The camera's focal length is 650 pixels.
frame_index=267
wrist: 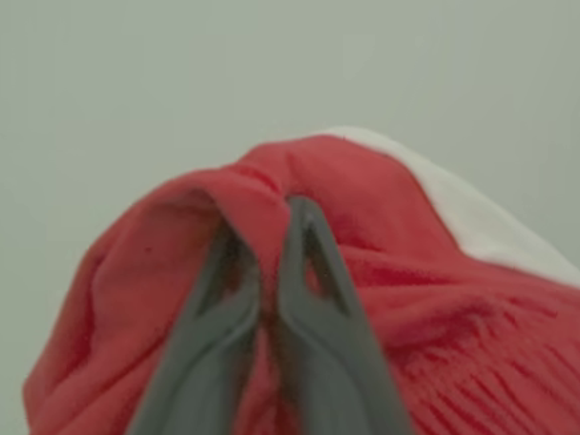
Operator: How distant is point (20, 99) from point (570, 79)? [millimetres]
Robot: ~391 mm
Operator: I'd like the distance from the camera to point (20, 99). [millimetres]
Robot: ~401 mm
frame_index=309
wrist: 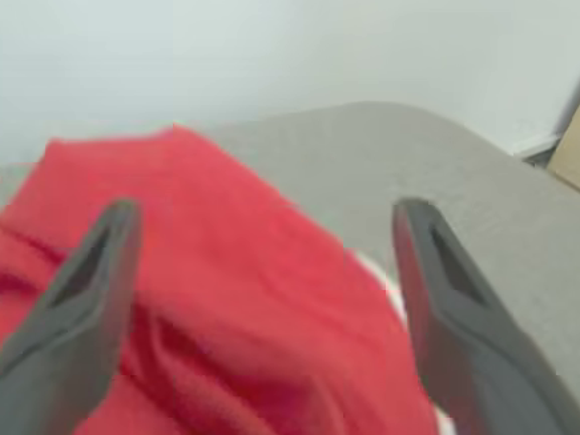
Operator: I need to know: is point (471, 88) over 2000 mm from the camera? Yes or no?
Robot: no
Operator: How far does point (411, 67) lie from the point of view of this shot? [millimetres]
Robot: ~788 mm
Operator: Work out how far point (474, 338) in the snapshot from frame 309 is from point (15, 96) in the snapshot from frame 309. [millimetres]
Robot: ~449 mm
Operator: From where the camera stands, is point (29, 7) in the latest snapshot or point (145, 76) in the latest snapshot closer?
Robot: point (29, 7) in the latest snapshot
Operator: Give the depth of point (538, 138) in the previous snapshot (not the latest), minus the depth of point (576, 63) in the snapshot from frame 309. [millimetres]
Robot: -653 mm
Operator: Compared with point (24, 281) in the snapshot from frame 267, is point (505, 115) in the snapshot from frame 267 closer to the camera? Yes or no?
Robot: no
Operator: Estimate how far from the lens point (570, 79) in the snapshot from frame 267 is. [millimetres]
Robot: ~479 mm
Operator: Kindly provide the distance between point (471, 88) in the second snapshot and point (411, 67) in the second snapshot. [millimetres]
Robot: ~167 mm
